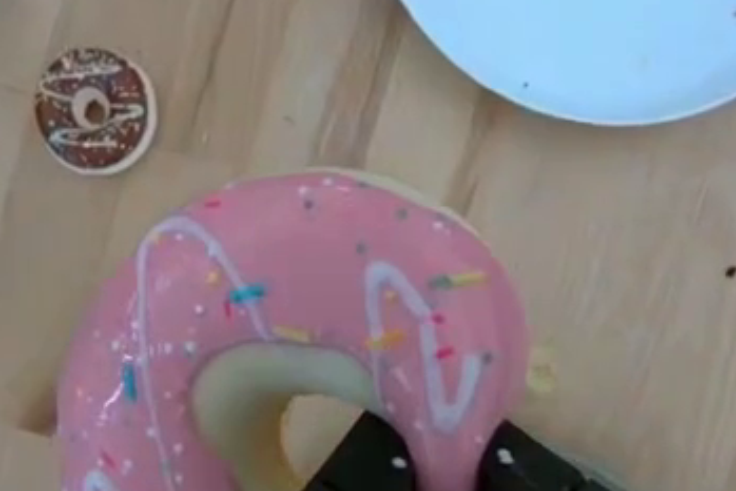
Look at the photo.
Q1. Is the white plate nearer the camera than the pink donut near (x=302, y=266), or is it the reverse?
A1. The pink donut

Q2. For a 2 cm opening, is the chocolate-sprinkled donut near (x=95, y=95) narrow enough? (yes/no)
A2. No

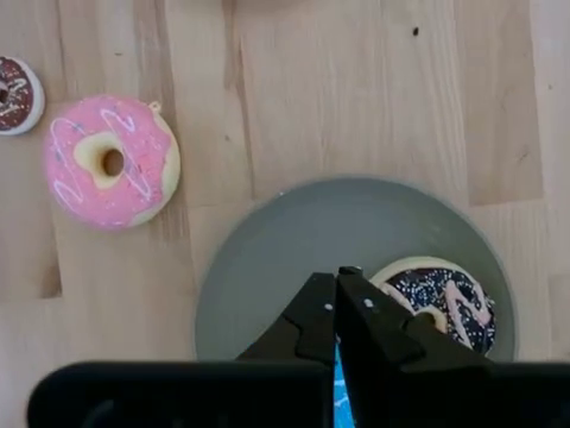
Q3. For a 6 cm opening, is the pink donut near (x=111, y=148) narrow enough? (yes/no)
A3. No

